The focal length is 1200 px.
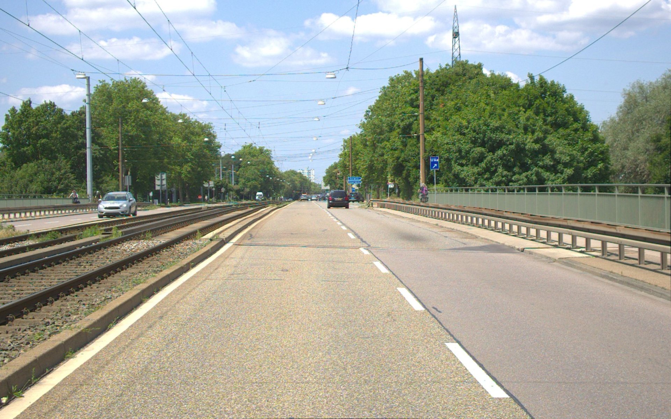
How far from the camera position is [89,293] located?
1645 cm

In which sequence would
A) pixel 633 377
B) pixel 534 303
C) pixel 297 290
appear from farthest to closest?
1. pixel 297 290
2. pixel 534 303
3. pixel 633 377

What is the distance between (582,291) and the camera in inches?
698

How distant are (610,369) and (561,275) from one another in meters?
10.5

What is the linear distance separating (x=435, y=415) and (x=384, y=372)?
1753 mm

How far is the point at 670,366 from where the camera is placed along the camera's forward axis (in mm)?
10535

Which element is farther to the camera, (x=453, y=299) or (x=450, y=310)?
(x=453, y=299)

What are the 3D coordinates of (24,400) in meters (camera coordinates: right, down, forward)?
(-2.18, 1.37, 8.47)

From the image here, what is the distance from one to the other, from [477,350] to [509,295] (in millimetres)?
5842

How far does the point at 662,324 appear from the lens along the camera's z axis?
14031 millimetres

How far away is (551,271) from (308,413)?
1411 centimetres

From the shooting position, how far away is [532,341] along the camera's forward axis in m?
12.0

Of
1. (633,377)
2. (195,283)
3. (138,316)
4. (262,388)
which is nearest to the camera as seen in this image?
(262,388)

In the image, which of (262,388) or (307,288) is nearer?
(262,388)

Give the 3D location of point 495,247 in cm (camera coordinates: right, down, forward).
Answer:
(394, 103, 2903)

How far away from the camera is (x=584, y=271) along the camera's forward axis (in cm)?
2162

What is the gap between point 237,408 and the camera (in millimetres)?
8199

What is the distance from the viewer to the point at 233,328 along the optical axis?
12.8 metres

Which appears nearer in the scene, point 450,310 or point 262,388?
point 262,388

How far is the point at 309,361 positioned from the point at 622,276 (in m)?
10.5

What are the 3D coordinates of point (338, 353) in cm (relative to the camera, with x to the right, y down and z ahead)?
(5, 135, 1093)

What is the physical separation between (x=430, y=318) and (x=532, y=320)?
1181mm

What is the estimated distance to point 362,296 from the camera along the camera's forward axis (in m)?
16.3
